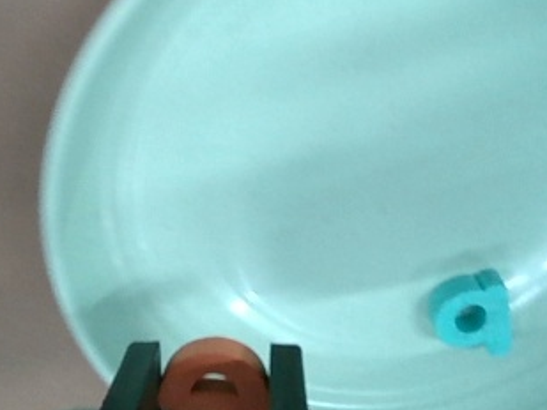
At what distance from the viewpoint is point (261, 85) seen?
0.183 m

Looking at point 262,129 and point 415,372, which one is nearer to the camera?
point 262,129

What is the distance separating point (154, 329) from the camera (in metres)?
0.213

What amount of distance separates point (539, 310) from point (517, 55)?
90 mm

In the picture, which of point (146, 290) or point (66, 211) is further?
point (146, 290)

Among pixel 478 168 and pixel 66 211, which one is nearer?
pixel 66 211

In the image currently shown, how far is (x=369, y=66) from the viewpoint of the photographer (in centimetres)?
18.2

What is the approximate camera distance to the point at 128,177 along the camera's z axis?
7.43 inches

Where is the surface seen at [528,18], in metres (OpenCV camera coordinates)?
(0.068, -0.050, 0.178)

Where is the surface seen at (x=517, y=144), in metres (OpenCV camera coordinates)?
(0.071, -0.018, 0.199)

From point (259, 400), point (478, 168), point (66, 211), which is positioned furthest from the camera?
point (478, 168)

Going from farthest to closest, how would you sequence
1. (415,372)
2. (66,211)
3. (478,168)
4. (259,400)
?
(415,372), (478,168), (66,211), (259,400)

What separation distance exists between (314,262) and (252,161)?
4.0cm

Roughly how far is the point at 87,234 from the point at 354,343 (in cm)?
9.7

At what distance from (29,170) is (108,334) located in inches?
2.07

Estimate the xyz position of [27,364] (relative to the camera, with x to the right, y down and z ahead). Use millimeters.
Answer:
(-82, 53, 234)

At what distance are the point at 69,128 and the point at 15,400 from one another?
4.85 inches

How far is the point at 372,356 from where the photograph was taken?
0.236 meters

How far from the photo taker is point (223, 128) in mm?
188

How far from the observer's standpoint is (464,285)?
0.724 feet

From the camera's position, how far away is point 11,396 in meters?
0.241

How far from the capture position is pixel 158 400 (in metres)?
0.155

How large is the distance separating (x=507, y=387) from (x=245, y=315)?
0.308ft
